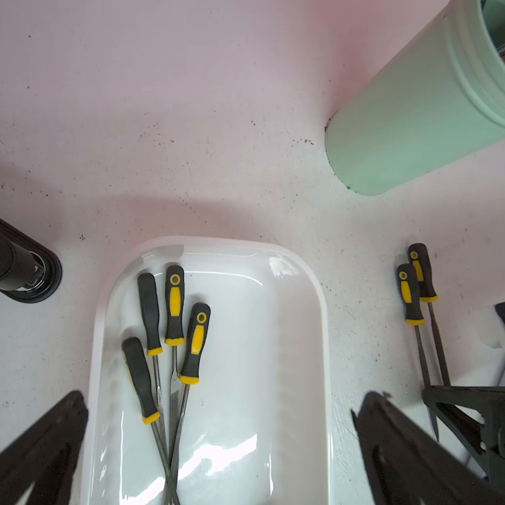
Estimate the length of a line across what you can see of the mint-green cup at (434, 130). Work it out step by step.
Physical span: about 15.2 cm
Edges: (369, 194), (504, 63)
Apparent span = sqrt((504 - 369)^2 + (194 - 63)^2) = 188 px
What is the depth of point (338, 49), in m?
0.348
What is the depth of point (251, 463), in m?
0.246
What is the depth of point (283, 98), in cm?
31.5
